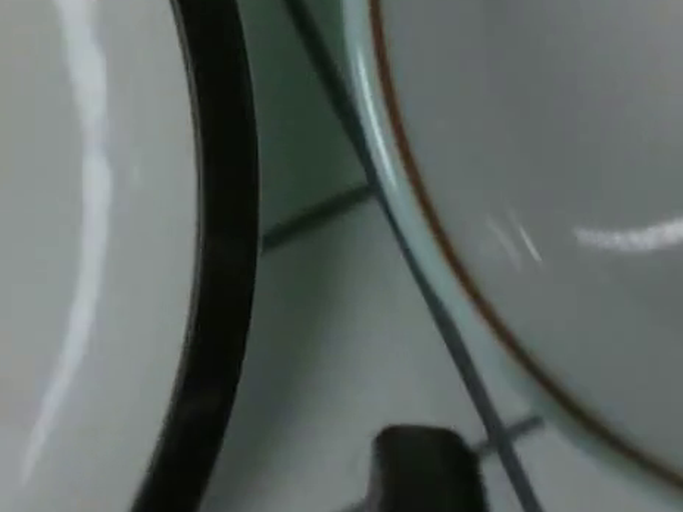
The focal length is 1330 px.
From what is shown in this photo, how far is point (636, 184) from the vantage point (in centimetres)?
19.5

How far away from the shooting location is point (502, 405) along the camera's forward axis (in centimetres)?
19.7

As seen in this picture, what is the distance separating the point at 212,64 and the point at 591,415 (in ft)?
0.207

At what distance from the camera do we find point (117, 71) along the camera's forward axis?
0.553ft

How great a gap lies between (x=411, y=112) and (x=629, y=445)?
54 millimetres

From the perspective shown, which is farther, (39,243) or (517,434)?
(517,434)

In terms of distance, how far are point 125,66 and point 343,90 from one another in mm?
34

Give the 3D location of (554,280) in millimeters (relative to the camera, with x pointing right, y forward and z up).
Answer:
(30, 192, -3)

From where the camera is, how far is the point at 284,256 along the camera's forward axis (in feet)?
0.618

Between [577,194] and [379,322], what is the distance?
0.110 feet

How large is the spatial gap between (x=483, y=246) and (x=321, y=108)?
3.0 centimetres

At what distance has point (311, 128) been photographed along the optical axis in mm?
186

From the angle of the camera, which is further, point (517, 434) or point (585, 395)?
point (517, 434)

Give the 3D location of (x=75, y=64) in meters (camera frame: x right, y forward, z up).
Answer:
(-0.035, 0.171, 0.025)

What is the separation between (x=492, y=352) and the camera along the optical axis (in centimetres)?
16.4

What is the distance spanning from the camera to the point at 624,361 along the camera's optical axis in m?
0.185

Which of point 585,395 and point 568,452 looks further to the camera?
point 568,452

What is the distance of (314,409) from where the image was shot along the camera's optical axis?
0.192 meters

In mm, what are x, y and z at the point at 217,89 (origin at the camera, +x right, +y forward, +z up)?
(-15, 162, 21)

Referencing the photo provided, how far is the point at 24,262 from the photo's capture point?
0.175m

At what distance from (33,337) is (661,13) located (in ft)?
0.324
